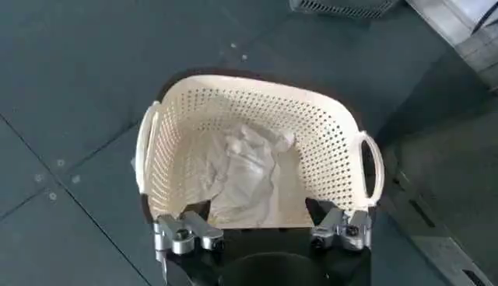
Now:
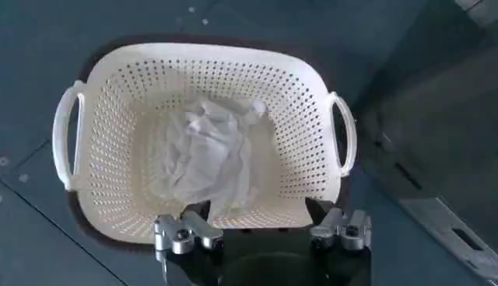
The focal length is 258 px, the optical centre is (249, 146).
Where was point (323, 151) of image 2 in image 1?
[350, 183]
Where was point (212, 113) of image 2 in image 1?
[251, 139]
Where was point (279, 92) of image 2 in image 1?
[311, 125]
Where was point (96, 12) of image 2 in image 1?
[153, 39]
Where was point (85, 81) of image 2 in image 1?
[160, 102]
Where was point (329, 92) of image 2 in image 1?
[360, 130]
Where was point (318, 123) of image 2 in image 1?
[346, 157]
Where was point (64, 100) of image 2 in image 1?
[147, 117]
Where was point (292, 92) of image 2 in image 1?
[322, 127]
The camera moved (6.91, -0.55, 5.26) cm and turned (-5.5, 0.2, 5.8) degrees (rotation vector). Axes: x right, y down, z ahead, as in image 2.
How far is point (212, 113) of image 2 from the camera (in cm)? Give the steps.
Same point in image 1: (251, 139)
Lens distortion: small
Without the rotation = (251, 139) rotated by (5.5, -0.2, -5.8) degrees = (248, 114)
Parallax in x = 248 - 212 = 36 px
Pixels from centre = 248 - 249 = -1 px
Depth = (focal length * move right - pixels from centre * move ahead) / parallax = (258 * 6.91 - (-1) * 5.26) / 36 = (1782.78 - (-5.26)) / 36 = 1788.04 / 36 = 49.7 cm
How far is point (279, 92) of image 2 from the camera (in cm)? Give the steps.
Same point in image 1: (311, 125)
Lens distortion: small
Without the rotation = (311, 125) rotated by (5.5, -0.2, -5.8) degrees = (307, 94)
Parallax in x = 307 - 279 = 28 px
Pixels from centre = 307 - 249 = 58 px
Depth = (focal length * move right - pixels from centre * move ahead) / parallax = (258 * 6.91 - 58 * 5.26) / 28 = (1782.78 - 305.08) / 28 = 1477.7 / 28 = 52.8 cm
